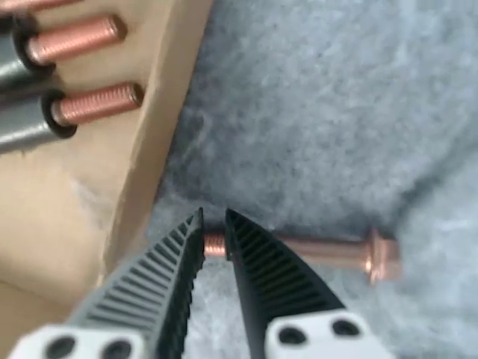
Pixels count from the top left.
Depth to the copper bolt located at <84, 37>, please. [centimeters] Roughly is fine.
12 centimeters
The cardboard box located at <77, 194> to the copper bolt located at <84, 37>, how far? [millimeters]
69 millimeters
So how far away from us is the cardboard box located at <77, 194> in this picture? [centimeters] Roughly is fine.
16 centimeters
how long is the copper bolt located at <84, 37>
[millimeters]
39 millimeters
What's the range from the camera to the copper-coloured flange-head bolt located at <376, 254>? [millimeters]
122 millimeters
